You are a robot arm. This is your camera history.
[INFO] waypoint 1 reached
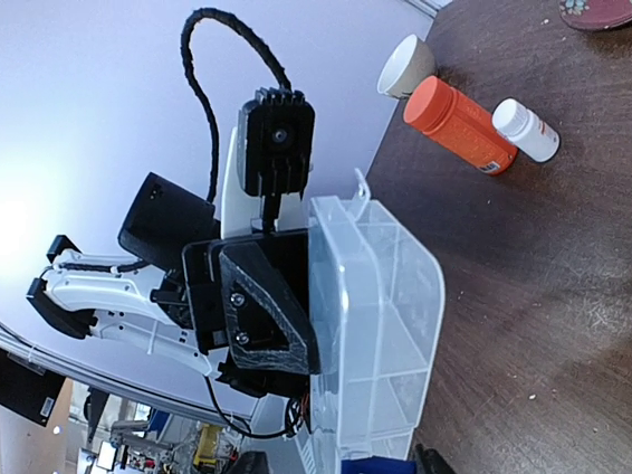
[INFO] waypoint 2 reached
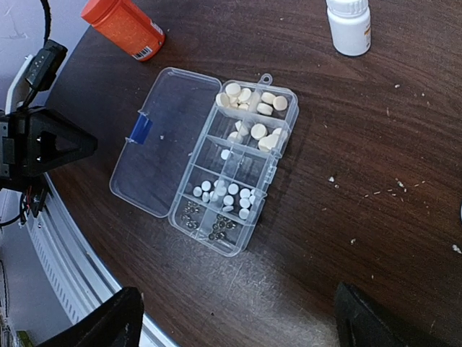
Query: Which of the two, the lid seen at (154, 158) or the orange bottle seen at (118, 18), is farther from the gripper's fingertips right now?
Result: orange bottle
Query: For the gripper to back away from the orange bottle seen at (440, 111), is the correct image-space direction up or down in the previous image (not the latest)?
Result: down
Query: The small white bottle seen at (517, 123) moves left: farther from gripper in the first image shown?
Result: no
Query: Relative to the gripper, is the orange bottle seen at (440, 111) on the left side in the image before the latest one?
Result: no
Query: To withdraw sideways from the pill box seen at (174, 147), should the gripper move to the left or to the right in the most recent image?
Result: right
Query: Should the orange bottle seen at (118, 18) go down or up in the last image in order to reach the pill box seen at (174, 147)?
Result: down
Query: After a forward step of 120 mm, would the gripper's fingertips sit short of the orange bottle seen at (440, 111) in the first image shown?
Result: yes
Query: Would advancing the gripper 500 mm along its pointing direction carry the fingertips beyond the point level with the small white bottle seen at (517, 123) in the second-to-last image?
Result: yes
